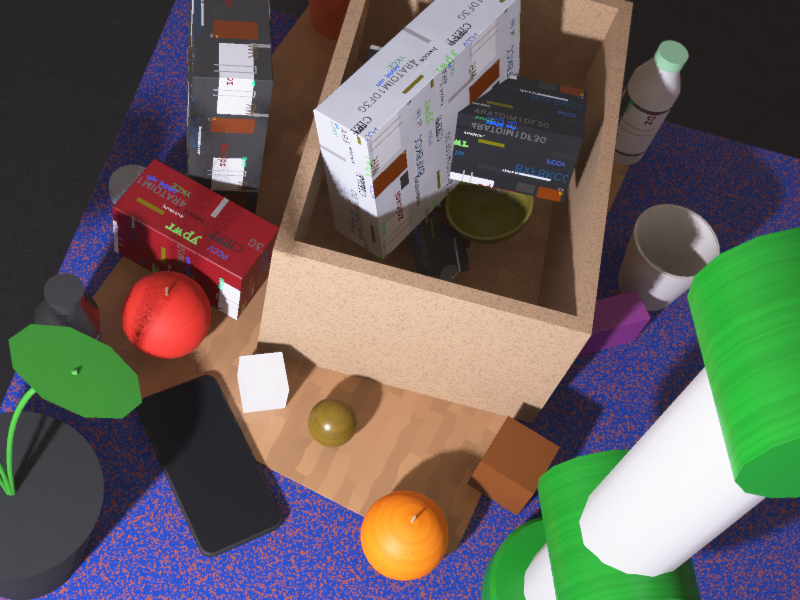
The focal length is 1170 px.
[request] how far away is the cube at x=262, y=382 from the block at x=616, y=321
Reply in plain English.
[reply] Estimated: 33.6 cm.
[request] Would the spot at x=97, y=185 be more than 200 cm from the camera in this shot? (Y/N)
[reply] N
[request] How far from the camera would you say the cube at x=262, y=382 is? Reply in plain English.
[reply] 100.2 cm from the camera.
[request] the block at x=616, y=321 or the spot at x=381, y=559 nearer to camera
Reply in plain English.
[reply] I'd say the spot at x=381, y=559.
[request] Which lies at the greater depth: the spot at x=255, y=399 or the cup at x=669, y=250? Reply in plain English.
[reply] The cup at x=669, y=250 lies farther out.
